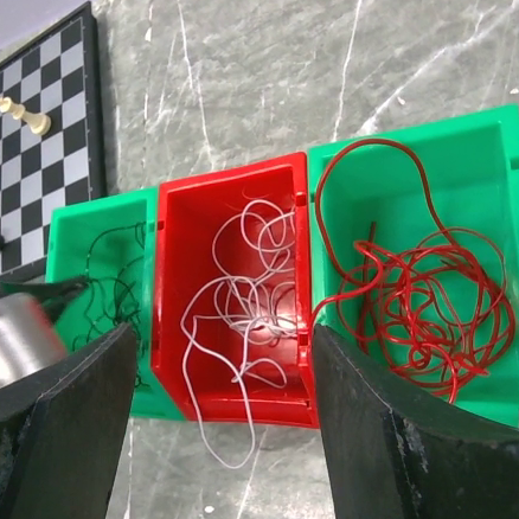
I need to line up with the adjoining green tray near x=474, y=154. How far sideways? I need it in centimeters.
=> 14.6 centimeters right
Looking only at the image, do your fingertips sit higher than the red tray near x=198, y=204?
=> No
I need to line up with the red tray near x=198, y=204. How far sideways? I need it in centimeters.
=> 2.9 centimeters left
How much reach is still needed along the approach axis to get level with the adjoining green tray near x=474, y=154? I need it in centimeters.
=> Approximately 15.5 centimeters
